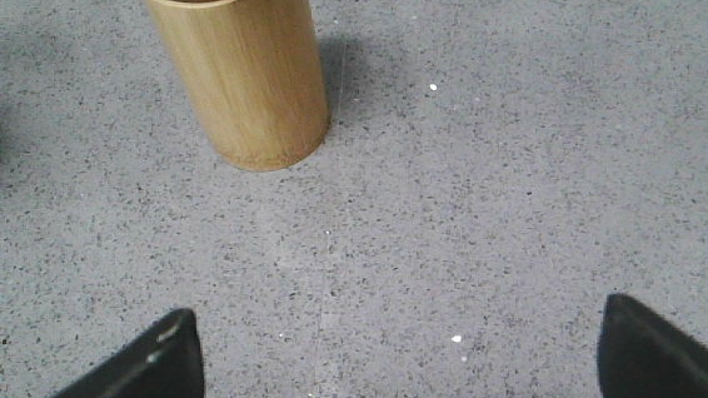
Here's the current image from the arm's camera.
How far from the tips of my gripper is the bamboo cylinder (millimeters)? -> Approximately 220 millimetres.
